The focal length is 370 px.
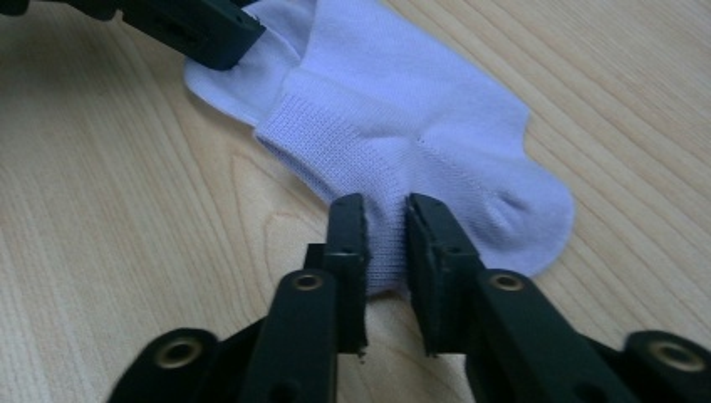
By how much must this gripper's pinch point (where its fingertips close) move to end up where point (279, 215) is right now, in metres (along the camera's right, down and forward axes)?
(-0.033, -0.002, 0.006)

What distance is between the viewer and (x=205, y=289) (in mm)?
108

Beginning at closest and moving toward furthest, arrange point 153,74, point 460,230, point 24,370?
point 460,230
point 24,370
point 153,74

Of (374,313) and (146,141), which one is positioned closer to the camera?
(374,313)

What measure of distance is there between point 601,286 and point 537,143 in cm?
5.2

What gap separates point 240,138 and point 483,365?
105 mm

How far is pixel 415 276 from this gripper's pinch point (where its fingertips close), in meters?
0.03

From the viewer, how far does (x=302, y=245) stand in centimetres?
11.4

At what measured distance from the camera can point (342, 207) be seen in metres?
0.09

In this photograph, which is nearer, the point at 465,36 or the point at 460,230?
the point at 460,230

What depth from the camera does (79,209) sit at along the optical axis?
0.12 meters

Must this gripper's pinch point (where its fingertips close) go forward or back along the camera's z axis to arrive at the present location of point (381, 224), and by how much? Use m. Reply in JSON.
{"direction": "back", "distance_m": 0.022}

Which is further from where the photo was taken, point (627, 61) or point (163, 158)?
point (627, 61)

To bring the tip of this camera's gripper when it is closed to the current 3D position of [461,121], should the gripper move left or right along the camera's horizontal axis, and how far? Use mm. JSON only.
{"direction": "right", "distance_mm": 22}

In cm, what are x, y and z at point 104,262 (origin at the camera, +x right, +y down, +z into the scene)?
(-7.7, 1.9, 11.1)

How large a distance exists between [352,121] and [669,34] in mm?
157

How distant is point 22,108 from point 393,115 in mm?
141

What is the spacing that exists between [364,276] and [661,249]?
0.335 feet

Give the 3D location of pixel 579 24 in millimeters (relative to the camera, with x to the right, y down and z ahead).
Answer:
(97, -76, 156)

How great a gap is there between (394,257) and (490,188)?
30mm

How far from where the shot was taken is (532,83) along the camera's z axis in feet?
0.47

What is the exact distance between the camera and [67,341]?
10.1 cm

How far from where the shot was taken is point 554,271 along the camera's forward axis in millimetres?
110

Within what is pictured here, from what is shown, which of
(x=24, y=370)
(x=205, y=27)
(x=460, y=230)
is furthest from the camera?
(x=205, y=27)

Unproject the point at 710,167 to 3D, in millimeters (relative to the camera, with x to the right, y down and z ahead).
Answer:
(124, -12, 126)

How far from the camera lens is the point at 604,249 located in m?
0.11

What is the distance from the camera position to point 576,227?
11.7 centimetres
